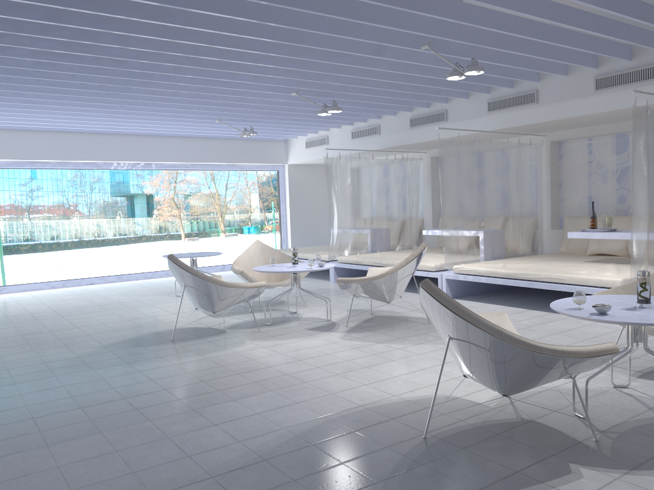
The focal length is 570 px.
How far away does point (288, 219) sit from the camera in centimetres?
1124

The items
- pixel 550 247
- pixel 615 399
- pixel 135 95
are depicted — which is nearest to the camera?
pixel 615 399

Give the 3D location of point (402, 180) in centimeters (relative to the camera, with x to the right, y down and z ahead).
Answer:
(122, -104, 912)

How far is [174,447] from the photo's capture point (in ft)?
8.80

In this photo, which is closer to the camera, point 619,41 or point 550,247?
point 619,41

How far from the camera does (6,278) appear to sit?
393 inches

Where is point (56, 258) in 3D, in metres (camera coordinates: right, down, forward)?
(-4.98, 0.24, 10.43)

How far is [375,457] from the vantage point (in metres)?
2.50

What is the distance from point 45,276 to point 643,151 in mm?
9688

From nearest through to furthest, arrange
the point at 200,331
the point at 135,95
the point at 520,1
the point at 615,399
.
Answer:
1. the point at 615,399
2. the point at 520,1
3. the point at 200,331
4. the point at 135,95

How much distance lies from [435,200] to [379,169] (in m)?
1.20

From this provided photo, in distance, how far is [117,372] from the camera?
13.2ft

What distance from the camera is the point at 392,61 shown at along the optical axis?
5685 millimetres

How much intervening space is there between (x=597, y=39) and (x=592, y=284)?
90.1 inches

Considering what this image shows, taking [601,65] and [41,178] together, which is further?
[41,178]

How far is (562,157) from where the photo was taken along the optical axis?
300 inches

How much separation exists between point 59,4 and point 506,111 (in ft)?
16.7

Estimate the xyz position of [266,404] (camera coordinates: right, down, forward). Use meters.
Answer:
(-0.34, 0.91, 3.23)

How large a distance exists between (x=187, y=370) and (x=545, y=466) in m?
2.51

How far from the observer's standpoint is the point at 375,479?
90.3 inches

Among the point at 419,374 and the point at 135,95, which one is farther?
the point at 135,95

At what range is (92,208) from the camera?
1077cm

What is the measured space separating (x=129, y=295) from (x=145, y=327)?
2.47 meters
